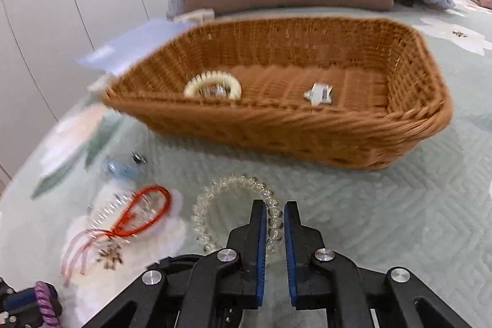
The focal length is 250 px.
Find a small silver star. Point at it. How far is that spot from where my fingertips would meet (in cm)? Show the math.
Where the fingertips would meet: pixel (276, 212), depth ≈ 12.9 cm
Small silver star: pixel (317, 94), depth ≈ 18.9 cm
Ahead = object depth − fingertip depth = 18.9 − 12.9 = 6.0 cm
Right of the fingertips ≈ 3.3 cm
Down from the fingertips ≈ -7.7 cm
Total distance = √(ahead² + right² + down²) = √(6.0² + 3.3² + (-7.7)²) = 10.3 cm
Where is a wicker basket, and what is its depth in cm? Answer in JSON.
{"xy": [407, 127], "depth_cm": 10.1}
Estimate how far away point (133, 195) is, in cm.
17.9
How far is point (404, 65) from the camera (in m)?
0.182
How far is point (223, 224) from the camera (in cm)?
14.8
